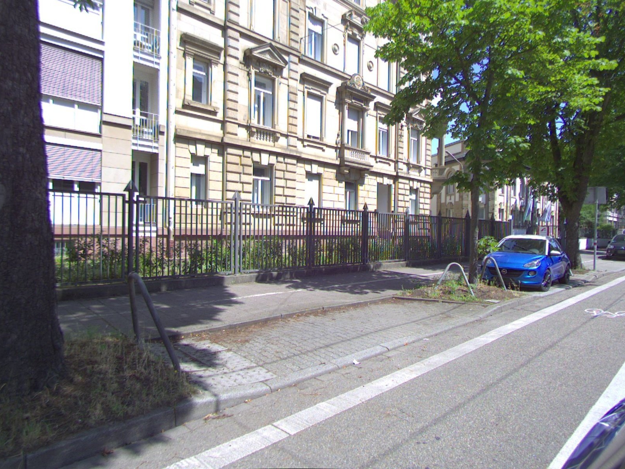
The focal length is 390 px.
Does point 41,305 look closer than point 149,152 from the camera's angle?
Yes

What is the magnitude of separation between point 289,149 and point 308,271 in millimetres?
8420

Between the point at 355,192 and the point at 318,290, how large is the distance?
14.1 meters

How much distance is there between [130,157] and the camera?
14.0 meters

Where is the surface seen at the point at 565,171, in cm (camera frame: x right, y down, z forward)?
(957, -230, 1500)

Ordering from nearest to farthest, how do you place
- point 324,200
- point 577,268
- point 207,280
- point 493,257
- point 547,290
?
point 207,280, point 547,290, point 493,257, point 577,268, point 324,200

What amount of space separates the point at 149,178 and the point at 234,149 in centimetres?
359

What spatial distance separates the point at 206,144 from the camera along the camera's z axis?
15301mm

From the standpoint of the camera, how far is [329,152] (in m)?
20.3

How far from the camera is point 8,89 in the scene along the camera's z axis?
109 inches

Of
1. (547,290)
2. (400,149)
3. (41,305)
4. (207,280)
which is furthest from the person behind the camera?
(400,149)

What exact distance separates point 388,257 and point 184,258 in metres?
7.70

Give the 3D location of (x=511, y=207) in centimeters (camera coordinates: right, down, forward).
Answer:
(1910, -253, 3796)

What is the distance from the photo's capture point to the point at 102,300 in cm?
683

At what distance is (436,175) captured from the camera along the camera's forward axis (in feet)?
89.3

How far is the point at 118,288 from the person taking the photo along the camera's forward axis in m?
7.47

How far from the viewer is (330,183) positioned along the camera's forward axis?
801 inches

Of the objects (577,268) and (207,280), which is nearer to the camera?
(207,280)

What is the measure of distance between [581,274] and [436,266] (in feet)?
16.5

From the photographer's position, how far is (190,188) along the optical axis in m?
15.1

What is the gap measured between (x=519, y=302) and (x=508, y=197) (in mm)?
32564

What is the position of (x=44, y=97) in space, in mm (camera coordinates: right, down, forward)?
(-2199, -1086, 3096)

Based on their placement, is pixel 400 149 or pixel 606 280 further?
pixel 400 149
